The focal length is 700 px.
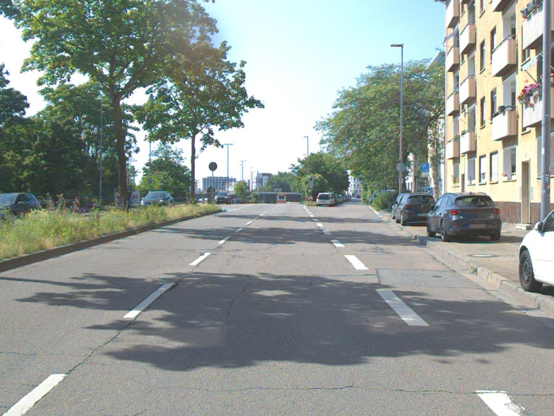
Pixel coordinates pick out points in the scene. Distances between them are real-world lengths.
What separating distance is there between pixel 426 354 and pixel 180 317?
126 inches

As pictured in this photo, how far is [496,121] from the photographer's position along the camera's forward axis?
30.0 meters

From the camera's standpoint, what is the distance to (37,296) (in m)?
10.0

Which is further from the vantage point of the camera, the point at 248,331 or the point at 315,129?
the point at 315,129

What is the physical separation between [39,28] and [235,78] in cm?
1994

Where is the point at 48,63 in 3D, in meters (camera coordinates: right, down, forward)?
(-9.07, -5.48, 28.42)

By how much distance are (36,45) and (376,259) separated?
15.7 m

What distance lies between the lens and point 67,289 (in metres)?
10.7

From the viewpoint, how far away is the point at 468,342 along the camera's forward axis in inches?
289

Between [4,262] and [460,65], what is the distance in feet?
114

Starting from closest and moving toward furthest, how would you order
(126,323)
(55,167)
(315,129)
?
1. (126,323)
2. (55,167)
3. (315,129)

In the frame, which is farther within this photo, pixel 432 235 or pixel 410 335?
pixel 432 235

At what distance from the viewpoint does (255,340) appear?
7290 mm

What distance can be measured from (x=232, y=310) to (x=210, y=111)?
3342cm

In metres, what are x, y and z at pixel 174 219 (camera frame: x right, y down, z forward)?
(-4.60, 0.49, 32.10)

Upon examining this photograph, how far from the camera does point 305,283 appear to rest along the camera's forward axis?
11.8 metres

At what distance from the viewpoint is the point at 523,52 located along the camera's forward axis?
27025mm

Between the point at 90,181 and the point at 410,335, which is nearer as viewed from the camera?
the point at 410,335

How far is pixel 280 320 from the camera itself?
8468mm

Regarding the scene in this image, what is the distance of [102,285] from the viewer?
37.1 feet

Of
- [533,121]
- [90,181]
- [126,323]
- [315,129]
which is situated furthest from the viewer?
[90,181]

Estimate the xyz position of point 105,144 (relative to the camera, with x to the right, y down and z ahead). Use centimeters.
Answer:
(-1803, -635, 7514)

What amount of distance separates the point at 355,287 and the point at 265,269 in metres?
2.78
